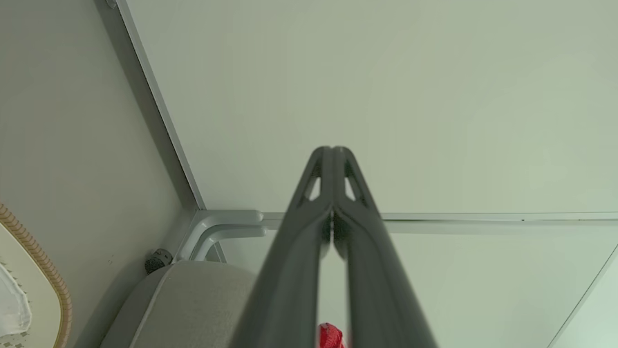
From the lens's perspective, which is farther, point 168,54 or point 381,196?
point 381,196

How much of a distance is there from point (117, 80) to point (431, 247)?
2.833 ft

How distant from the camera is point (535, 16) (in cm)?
52.7

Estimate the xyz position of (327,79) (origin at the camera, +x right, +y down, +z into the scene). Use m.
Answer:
(0.037, -0.191, 0.666)

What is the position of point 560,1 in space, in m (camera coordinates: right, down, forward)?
(0.418, -0.283, 0.504)

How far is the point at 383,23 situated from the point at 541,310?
102.5 centimetres

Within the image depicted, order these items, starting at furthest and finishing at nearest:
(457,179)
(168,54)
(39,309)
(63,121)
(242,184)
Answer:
(242,184) → (457,179) → (168,54) → (63,121) → (39,309)

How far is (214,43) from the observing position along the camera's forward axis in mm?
641

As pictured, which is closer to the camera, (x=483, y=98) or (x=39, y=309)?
(x=39, y=309)

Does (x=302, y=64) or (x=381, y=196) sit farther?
(x=381, y=196)

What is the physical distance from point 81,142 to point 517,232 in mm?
996

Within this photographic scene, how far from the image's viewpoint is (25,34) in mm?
503

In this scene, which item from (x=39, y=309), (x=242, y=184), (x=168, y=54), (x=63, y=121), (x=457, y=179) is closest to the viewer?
(x=39, y=309)

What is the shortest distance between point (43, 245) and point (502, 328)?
50.30 inches

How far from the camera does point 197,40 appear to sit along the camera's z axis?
0.641 m

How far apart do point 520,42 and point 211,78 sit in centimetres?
59.5

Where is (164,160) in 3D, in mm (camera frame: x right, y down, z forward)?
(-378, -38, 893)

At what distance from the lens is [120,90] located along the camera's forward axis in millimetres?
717

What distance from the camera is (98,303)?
690mm

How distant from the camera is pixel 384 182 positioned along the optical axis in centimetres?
82.3

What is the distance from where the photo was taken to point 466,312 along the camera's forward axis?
110.0cm

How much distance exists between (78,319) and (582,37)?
3.382 feet

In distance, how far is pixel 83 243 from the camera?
64.7 centimetres
